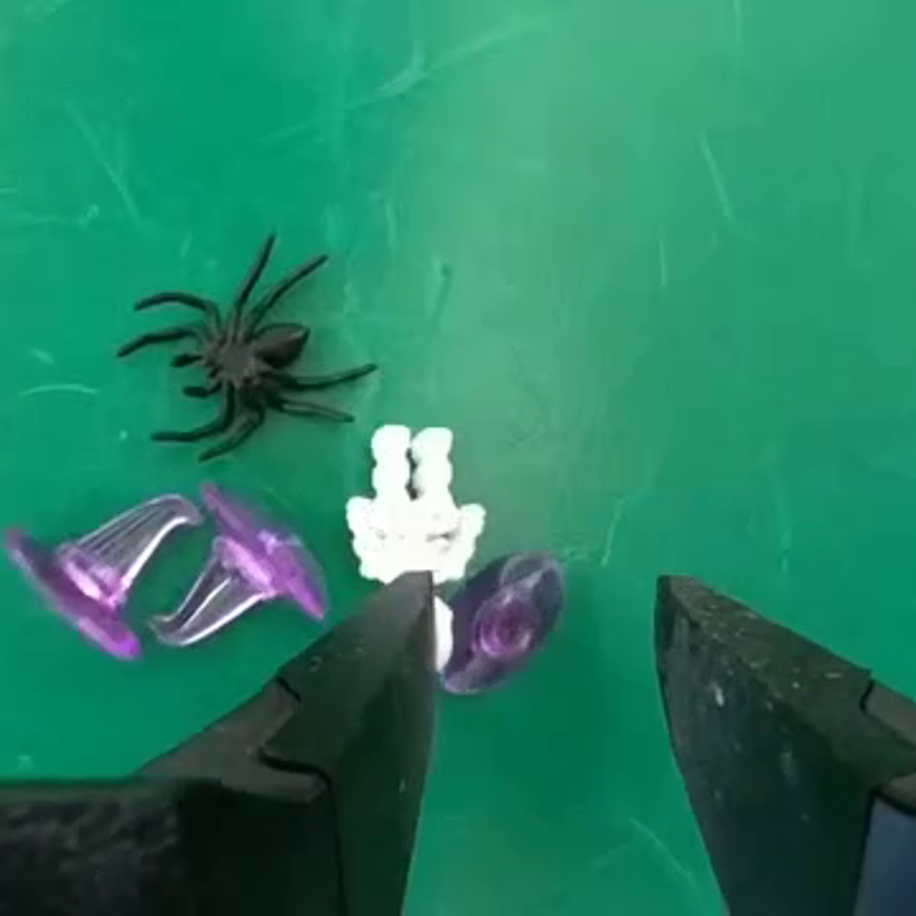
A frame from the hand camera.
The lateral move that lines the hand up with the black spider located at 242,357 is 44 mm to the left.
Horizontally, the white skeleton located at 413,520 is offset from the gripper to the left.
In this camera frame, the fingers aim at the black spider located at 242,357 once they move up.
The black spider located at 242,357 appears at a camera distance of 120 mm.
